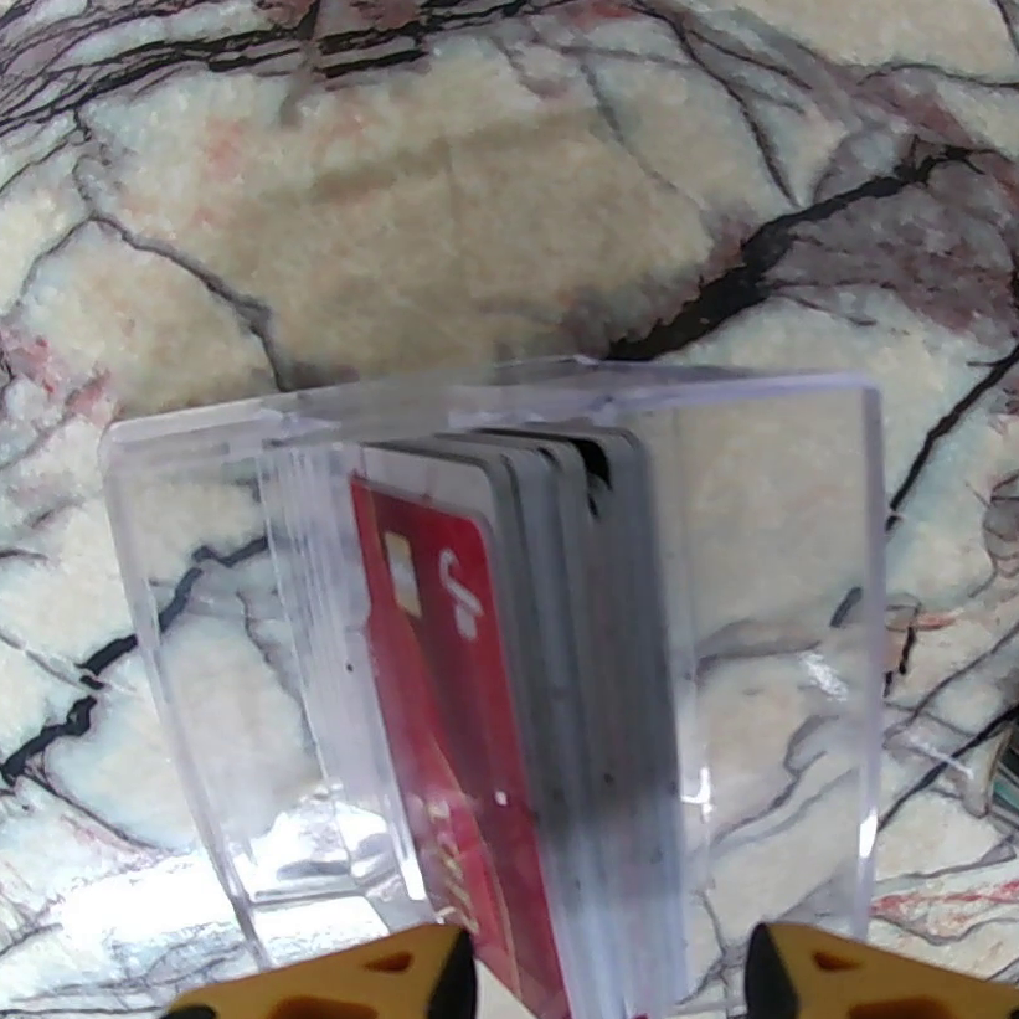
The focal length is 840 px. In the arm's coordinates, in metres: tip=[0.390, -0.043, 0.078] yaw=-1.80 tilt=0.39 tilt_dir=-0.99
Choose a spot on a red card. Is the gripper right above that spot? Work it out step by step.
Red card: at (441, 668)
Spot straight below the gripper: (618, 852)
Error right in the image ≈ -0.019 m
Error up in the image ≈ 0.021 m
Image right, in the arm's axes = (cos(yaw), sin(yaw)) = (cos(-1.80), sin(-1.80)) = (-0.227, -0.974)
Image up, in the arm's axes = (-sin(yaw), cos(yaw)) = (0.974, -0.227)
Move = error right · image right + error up · image up = -0.019 · (-0.227, -0.974) + 0.021 · (0.974, -0.227) = (0.025, 0.014) m
New position = tip + move = (0.390, -0.043) + (0.025, 0.014) = (0.415, -0.029) m
Distance to move = √(0.025² + 0.014²) = 0.029 m
Lined up (within 0.02 m)? 0.029 ≥ 0.02, so no
